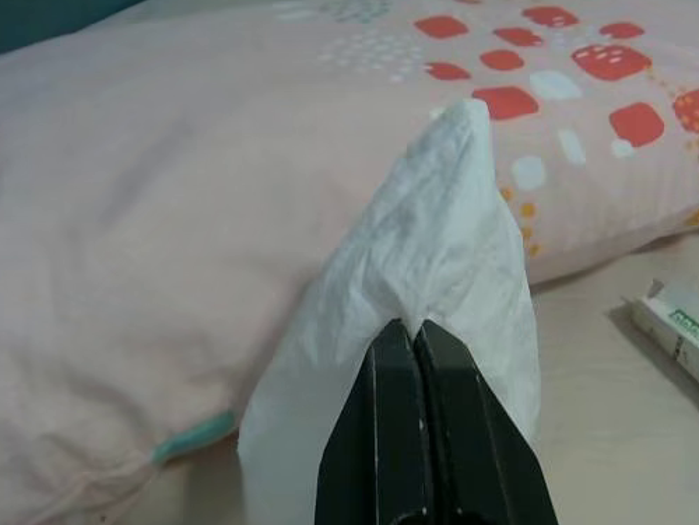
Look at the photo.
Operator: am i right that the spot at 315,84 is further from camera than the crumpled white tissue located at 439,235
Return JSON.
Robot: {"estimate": true}
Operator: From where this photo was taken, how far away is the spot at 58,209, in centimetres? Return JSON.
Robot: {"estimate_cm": 21.3}
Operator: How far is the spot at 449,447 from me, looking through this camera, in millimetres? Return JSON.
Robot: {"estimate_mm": 71}
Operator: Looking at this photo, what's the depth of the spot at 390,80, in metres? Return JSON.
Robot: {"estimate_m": 0.281}
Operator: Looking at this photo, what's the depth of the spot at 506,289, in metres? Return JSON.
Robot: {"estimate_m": 0.133}
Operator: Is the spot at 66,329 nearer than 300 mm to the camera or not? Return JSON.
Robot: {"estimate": true}
